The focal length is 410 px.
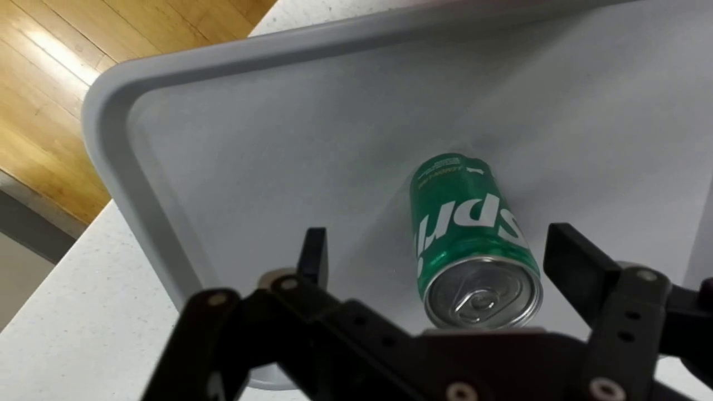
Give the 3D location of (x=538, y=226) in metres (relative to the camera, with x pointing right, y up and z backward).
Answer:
(0.127, -0.022, -0.290)

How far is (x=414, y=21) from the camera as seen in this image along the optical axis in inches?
8.37

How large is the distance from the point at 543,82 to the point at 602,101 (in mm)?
39

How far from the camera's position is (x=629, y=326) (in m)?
0.085

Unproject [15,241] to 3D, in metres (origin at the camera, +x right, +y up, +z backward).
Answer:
(-1.086, -0.146, -1.280)

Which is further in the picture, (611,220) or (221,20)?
(221,20)

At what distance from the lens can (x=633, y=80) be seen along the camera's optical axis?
0.235 m

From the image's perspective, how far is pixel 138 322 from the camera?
36.8 cm

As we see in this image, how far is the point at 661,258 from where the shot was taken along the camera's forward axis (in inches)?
11.76

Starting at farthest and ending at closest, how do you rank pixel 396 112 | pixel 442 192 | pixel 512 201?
pixel 512 201 > pixel 396 112 > pixel 442 192

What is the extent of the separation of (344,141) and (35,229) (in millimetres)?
1534

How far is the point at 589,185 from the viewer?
272 mm

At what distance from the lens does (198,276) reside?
0.331 m

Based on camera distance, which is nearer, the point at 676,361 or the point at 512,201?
the point at 512,201

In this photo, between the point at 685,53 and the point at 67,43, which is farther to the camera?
the point at 67,43

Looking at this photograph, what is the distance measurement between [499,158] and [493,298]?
0.360 feet

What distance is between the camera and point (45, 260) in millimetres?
1314

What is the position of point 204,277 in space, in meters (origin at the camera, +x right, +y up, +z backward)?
(-0.127, -0.067, -0.332)

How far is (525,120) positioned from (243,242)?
0.217 metres

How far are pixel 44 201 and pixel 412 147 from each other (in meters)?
1.557

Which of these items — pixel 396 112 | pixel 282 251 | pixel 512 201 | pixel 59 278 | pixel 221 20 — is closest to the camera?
pixel 396 112

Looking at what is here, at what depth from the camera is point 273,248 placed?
313mm

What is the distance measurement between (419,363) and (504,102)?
206mm
